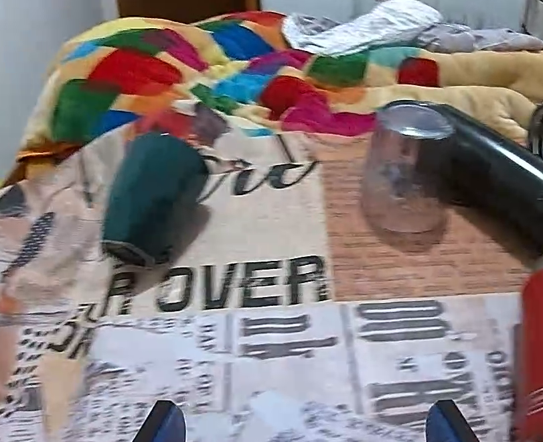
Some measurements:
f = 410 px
distance camera to the newspaper-print cloth at (238, 339) (centimeters) = 25
distance from camera to the spot at (436, 357) (centimeters) = 22
the spot at (280, 6) compared to the colourful blanket at (198, 64), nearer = colourful blanket at (198, 64)
more remote of the spot at (96, 290) and the spot at (232, 405) = spot at (96, 290)
